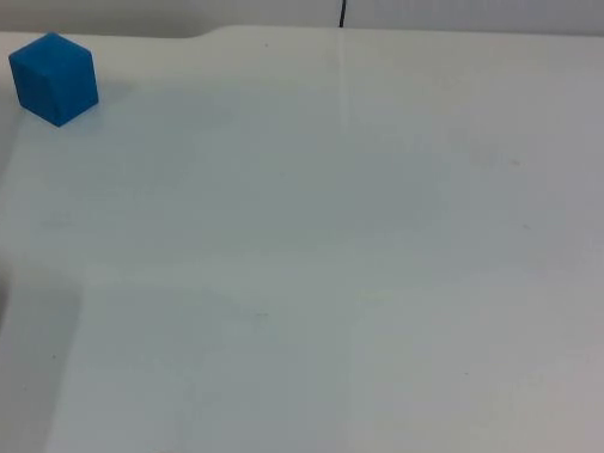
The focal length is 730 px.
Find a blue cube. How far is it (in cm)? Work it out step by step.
Location: (53, 78)
Opposite edges: (18, 99), (92, 59)
Span in pixels = sqrt((92 - 18)^2 + (99 - 59)^2) = 84 px
Physical span: about 7.4 cm
Distance = focal length * physical span / span in pixels = 730 * 7.4 / 84 = 64.3 cm
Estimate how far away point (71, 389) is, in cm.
45.5
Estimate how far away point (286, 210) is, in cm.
56.0
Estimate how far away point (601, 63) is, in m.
0.691
